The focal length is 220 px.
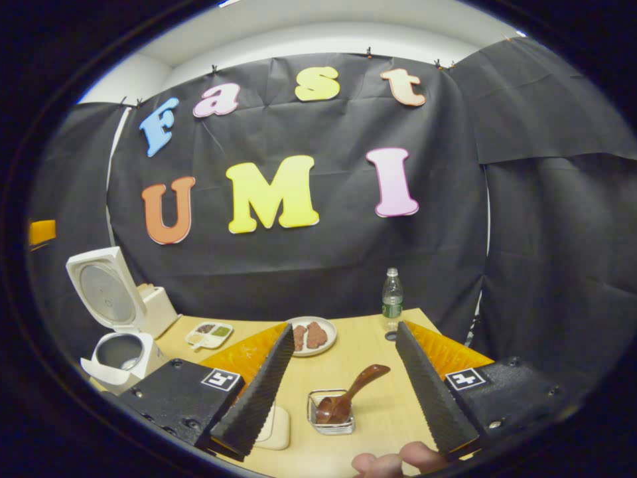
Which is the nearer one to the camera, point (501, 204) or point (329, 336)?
point (329, 336)

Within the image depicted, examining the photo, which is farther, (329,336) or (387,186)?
(387,186)

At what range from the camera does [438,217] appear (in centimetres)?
76.9

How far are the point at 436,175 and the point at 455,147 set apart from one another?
8.29 inches

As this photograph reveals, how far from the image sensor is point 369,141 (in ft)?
2.530

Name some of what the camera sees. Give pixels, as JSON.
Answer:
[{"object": "water bottle", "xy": [391, 299]}, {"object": "small clear square holder", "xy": [341, 429]}]

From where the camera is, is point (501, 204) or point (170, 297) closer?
point (501, 204)

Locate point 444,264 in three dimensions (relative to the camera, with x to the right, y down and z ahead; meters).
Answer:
(0.525, 0.121, 0.775)

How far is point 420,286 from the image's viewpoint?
784 mm

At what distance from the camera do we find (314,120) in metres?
0.769

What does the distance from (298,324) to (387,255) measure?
434 mm

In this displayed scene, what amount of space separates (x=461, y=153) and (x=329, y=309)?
3.164 ft

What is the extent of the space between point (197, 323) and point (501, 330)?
130.6 cm

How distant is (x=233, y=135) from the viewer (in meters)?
0.763

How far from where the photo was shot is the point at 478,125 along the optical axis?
25.96 inches

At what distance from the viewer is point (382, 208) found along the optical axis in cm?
77.1

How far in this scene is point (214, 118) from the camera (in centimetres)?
74.4

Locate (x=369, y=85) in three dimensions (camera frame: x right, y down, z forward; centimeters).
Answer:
(21.2, -83.6, 74.1)
